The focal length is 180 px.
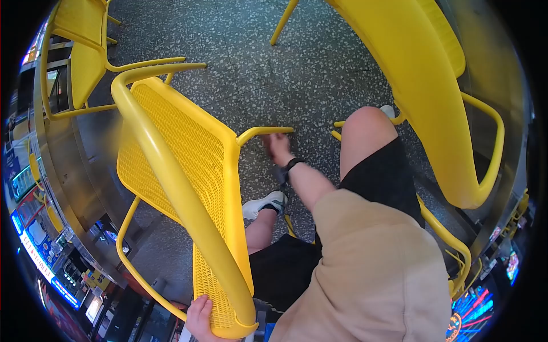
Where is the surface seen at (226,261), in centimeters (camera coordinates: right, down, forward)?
(-4.0, 8.8, 13.4)

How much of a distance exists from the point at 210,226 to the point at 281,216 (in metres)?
0.916

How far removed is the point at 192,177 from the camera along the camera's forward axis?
46.5 cm

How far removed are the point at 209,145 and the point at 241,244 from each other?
264mm

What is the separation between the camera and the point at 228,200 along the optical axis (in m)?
0.332

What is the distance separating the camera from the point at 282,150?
1.934ft

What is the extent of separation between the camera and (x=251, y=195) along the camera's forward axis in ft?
3.107

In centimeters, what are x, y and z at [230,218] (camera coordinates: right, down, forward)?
(-7.5, 10.0, 29.8)

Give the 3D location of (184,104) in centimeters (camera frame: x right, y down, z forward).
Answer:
(-21.9, -14.6, 38.0)

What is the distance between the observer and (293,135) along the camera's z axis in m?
0.798

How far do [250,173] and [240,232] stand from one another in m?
0.629

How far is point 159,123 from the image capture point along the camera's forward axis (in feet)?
1.322

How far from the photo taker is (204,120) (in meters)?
0.394

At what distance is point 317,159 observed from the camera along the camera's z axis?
0.841 m

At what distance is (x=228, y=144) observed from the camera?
0.407m
